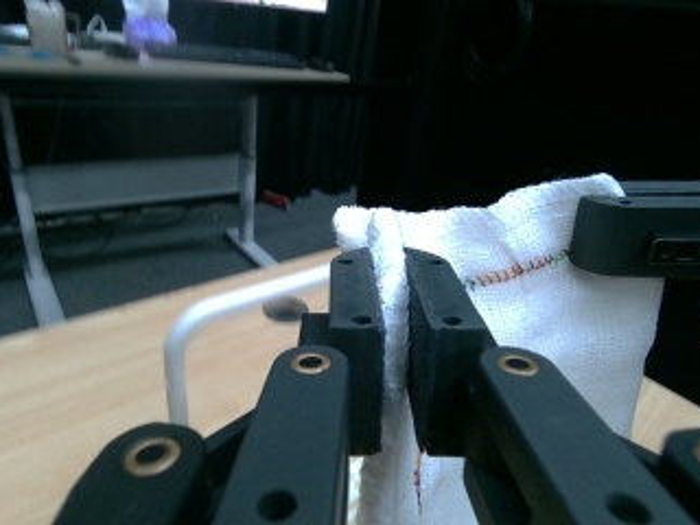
Q1. In this picture, how far from the camera is pixel 95,169? No need to be exact.
A1. 1.5 m

Q2. How far does pixel 283,333 lie from the point of view of this shot? No need to be exact.
A2. 0.5 m

Q3. Which one is closer to the lens, pixel 582,322 or pixel 79,313, in this image?
A3. pixel 582,322

Q4. How much distance separates the camera from pixel 292,123? No need to be exact.
A4. 2.4 m

Q5. Is pixel 327,173 less than 6 m away from where the picture was taken? Yes or no?
A5. yes

Q6. More than 0.07 m between the camera and pixel 615,257? Yes or no?
A6. yes

